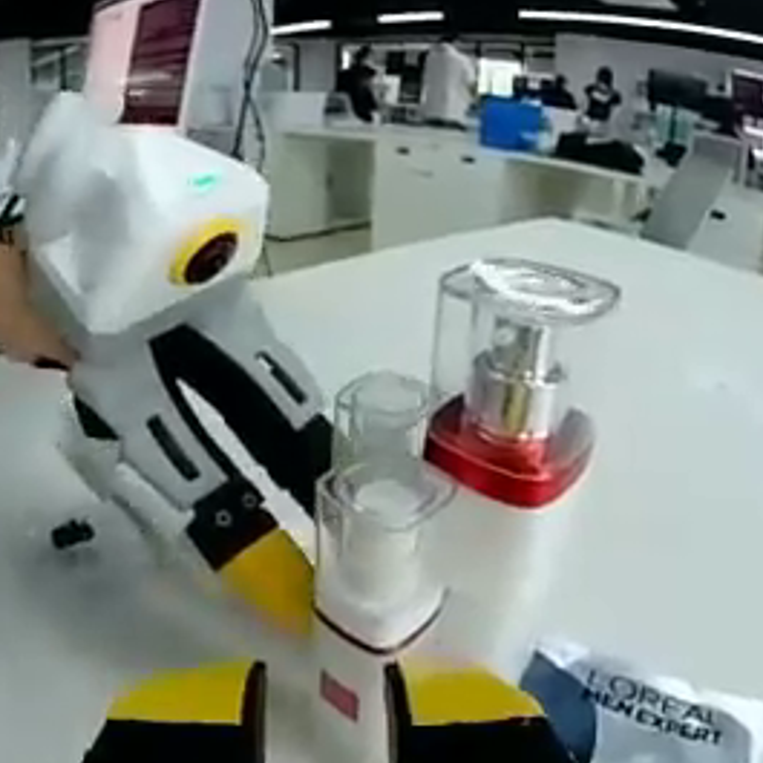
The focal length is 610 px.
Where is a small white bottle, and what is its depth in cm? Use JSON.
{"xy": [378, 591], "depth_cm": 14.0}
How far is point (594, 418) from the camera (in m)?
0.41
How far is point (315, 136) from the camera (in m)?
3.24
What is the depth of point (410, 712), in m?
0.09
